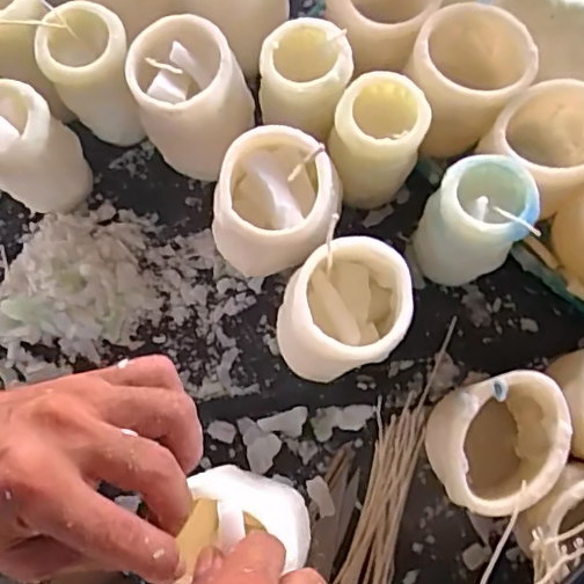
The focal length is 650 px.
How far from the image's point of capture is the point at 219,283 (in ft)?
1.474

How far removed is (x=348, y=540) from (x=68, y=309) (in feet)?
0.769

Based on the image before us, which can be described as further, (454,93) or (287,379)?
(287,379)

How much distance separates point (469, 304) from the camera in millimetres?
439

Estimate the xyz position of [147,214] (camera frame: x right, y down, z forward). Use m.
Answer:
(-0.103, -0.055, 0.459)

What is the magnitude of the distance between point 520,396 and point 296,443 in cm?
14.5

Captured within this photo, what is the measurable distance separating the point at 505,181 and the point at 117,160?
273 mm

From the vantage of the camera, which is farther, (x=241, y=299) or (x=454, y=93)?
(x=241, y=299)

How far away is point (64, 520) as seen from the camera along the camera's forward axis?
25.4cm

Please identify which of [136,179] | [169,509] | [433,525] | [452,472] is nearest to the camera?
[169,509]

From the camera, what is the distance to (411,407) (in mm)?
426

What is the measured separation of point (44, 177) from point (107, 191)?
0.242ft

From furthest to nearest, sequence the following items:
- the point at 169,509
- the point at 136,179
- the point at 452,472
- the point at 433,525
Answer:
the point at 136,179 → the point at 433,525 → the point at 452,472 → the point at 169,509

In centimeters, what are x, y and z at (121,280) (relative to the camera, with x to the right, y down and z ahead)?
(-11.7, -0.8, 44.4)

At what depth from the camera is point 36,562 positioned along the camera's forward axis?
10.89 inches

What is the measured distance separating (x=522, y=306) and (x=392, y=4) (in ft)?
0.754

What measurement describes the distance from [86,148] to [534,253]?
1.049ft

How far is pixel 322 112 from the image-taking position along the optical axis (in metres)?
0.381

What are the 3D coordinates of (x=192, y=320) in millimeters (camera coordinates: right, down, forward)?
(-68, 19, 446)

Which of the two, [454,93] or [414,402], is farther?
[414,402]

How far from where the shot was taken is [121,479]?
275 millimetres

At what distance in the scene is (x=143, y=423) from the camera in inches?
11.40

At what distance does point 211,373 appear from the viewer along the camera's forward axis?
0.438 metres
